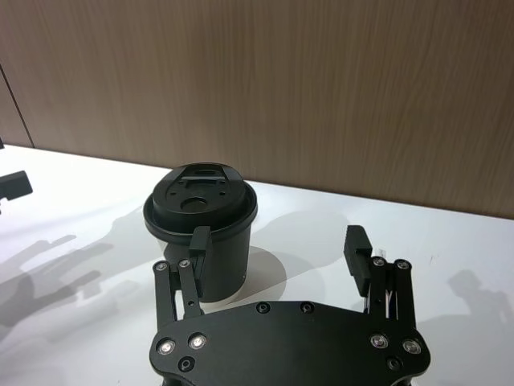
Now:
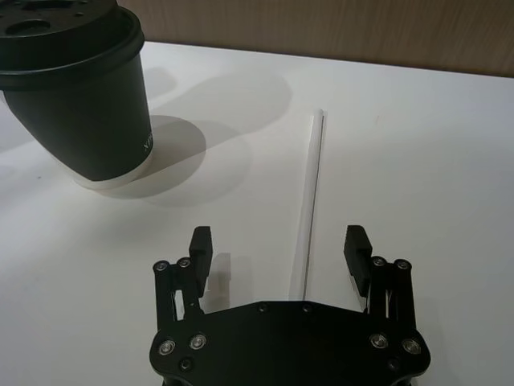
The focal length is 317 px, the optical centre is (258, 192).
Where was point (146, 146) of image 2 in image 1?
[244, 277]
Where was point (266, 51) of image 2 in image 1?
[329, 190]
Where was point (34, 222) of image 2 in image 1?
[155, 334]
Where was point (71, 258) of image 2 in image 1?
hidden
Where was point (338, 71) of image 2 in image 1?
[392, 211]
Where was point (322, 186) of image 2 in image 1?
hidden
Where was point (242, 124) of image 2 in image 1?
[314, 257]
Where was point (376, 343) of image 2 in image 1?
on the gripper
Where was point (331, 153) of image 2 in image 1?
hidden
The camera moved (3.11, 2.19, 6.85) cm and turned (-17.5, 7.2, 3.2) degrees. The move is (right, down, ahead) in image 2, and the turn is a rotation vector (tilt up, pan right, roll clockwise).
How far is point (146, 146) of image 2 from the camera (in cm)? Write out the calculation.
Same point in image 1: (244, 277)
Lens distortion: small
Corrected for the turn = (244, 277) rotated by (17.5, -7.2, -3.2) degrees = (207, 180)
Shift in x = 207 − 146 = 61 px
Pixels from centre = 207 − 258 = -51 px
Depth = (focal length × move right − pixels from centre × move ahead) ÷ shift = (317 × 3.11 − (-51) × 6.85) ÷ 61 = (985.87 − (-349.35)) ÷ 61 = 1335.22 ÷ 61 = 21.9 cm
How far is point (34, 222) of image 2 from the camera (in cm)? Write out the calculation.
Same point in image 1: (155, 334)
Lens distortion: small
Corrected for the turn = (155, 334) rotated by (17.5, -7.2, -3.2) degrees = (125, 239)
Shift in x = 125 − 34 = 91 px
Pixels from centre = 125 − 258 = -133 px
Depth = (focal length × move right − pixels from centre × move ahead) ÷ shift = (317 × 3.11 − (-133) × 6.85) ÷ 91 = (985.87 − (-911.05)) ÷ 91 = 1896.92 ÷ 91 = 20.8 cm
